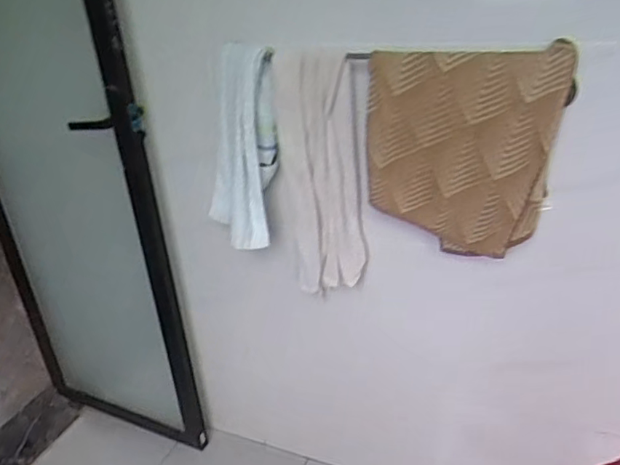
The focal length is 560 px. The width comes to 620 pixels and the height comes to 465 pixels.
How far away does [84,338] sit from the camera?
1658mm

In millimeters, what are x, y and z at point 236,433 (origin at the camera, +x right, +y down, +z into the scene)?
(-205, 565, 1569)

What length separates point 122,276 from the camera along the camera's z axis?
1527 mm

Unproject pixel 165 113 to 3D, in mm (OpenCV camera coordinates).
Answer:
(-287, -236, 1109)

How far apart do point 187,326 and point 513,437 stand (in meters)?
0.801

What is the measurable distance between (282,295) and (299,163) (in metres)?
0.332

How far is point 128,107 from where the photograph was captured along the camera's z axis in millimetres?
1056

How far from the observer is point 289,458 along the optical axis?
1529 millimetres

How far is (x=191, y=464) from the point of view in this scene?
1.517 m

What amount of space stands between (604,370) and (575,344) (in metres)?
0.079

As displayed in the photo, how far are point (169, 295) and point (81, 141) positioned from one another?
43.4cm

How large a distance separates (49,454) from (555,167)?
1449mm

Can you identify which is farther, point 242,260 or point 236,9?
point 242,260

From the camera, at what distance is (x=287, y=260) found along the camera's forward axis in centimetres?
115.8

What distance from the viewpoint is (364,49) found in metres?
0.884

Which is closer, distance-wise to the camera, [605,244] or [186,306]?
[605,244]

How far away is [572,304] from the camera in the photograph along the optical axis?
3.378 feet

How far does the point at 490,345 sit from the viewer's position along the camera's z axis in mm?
1141

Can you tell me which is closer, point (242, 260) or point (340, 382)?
point (242, 260)

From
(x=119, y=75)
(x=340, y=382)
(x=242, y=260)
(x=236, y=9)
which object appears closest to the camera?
(x=236, y=9)

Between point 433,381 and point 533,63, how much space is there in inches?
29.14

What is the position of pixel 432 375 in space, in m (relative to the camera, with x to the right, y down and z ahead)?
(0.272, 0.318, 1.242)

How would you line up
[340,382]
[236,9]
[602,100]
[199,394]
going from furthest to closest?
[199,394] > [340,382] > [236,9] > [602,100]
